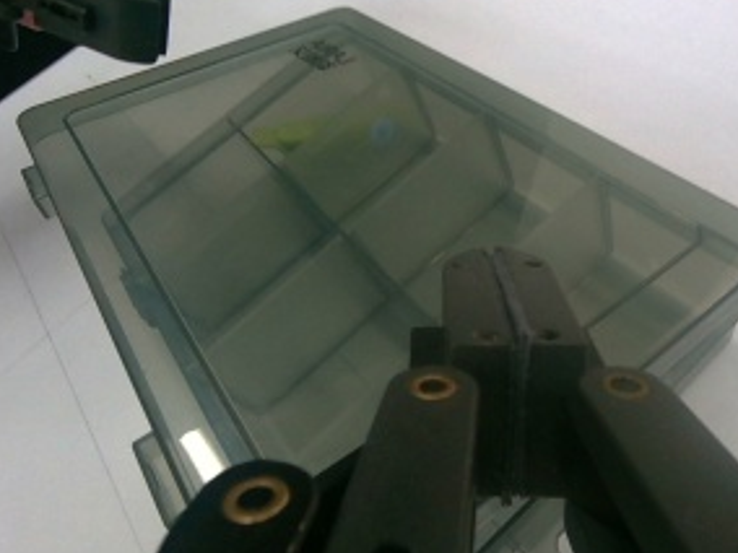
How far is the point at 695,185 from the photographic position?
0.589 feet

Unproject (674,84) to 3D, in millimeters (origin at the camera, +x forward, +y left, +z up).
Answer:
(210, -121, 77)

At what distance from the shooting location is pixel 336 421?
188mm

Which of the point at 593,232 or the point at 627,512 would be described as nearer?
the point at 627,512

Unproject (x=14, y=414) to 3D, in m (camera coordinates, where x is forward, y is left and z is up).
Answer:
(0.261, 0.150, -0.059)

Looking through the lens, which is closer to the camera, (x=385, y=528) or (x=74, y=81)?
(x=385, y=528)

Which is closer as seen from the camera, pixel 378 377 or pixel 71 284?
pixel 378 377

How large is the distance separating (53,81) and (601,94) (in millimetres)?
376

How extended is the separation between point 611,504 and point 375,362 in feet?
0.455

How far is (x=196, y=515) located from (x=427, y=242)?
6.48 inches

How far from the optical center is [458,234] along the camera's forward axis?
0.210 meters

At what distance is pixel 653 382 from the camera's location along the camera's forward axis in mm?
69

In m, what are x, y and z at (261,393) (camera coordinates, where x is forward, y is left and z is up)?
(0.197, 0.035, -0.039)

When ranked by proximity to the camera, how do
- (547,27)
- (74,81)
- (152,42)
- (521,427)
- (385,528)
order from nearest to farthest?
1. (385,528)
2. (521,427)
3. (152,42)
4. (547,27)
5. (74,81)

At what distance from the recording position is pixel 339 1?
1.109 ft

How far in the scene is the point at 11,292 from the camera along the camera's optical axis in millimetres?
308

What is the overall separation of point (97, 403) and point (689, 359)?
0.223 metres

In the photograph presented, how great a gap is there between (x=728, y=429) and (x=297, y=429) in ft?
0.424

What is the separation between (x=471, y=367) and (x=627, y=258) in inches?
4.89

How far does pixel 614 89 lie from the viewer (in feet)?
0.723

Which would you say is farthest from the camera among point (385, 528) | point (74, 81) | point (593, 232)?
point (74, 81)

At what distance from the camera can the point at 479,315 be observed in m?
0.084

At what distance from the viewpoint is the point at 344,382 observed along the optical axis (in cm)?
19.5
